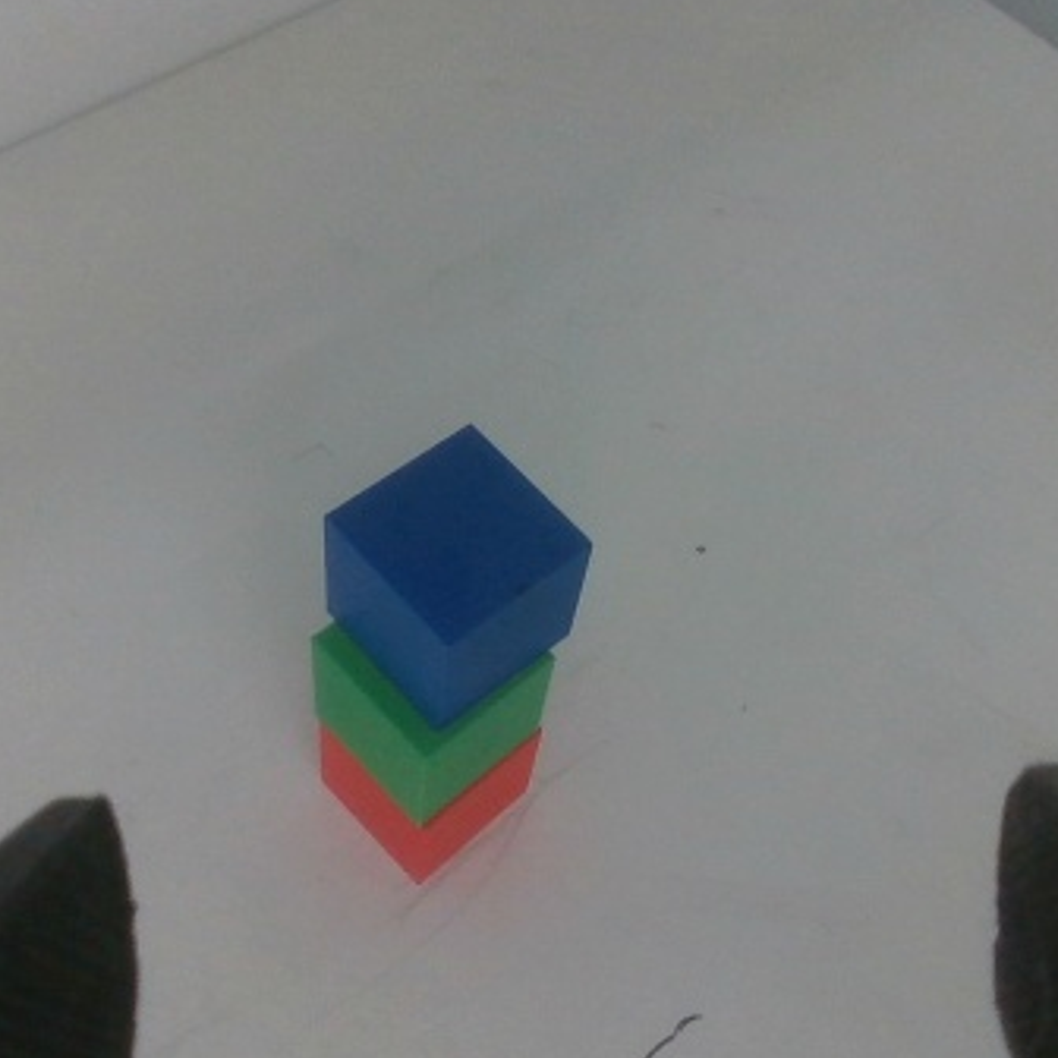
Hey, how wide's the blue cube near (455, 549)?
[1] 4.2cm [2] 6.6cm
[2] 6.6cm
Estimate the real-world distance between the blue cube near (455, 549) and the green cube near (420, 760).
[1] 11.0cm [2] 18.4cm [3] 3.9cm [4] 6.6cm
[4] 6.6cm
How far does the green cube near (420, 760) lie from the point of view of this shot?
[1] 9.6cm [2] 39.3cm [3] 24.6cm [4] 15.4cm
[2] 39.3cm
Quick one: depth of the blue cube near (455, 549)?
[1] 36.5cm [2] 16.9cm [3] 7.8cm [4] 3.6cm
[1] 36.5cm
